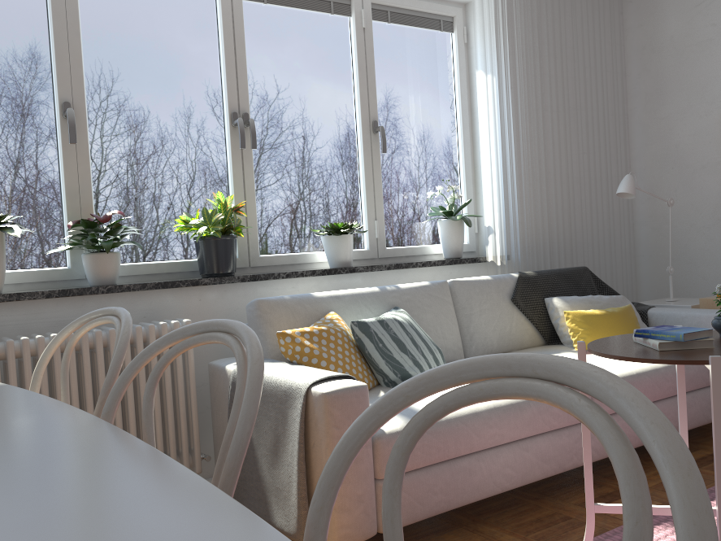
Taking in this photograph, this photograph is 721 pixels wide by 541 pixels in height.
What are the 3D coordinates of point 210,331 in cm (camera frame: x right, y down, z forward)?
(-23, 10, 113)

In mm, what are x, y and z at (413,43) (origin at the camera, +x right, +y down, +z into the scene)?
(304, -1301, 4129)

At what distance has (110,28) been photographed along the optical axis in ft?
10.5

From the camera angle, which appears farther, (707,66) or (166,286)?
(707,66)

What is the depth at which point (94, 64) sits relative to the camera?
125 inches

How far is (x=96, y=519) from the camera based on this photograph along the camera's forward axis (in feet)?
2.28

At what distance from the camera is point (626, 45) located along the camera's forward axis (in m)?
4.77

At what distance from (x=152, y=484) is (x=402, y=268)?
2.96m

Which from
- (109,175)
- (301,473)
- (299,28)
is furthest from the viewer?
(299,28)

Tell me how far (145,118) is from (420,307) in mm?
1520

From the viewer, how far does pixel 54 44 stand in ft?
9.98

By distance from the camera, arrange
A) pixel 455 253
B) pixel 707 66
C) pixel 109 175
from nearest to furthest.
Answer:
pixel 109 175 → pixel 455 253 → pixel 707 66

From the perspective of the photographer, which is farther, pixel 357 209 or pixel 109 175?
pixel 357 209

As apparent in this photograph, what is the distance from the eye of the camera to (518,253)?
410 centimetres

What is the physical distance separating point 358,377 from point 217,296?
2.69 ft

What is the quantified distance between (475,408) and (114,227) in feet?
5.54

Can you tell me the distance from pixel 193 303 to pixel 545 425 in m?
1.55

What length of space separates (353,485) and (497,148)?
2.38 metres

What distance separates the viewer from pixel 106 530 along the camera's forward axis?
665 millimetres

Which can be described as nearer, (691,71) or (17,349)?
(17,349)

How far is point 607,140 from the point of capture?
4555mm

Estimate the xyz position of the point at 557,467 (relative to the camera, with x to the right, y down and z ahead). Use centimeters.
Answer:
(75, 75, 272)

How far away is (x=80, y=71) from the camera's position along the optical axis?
3100 millimetres
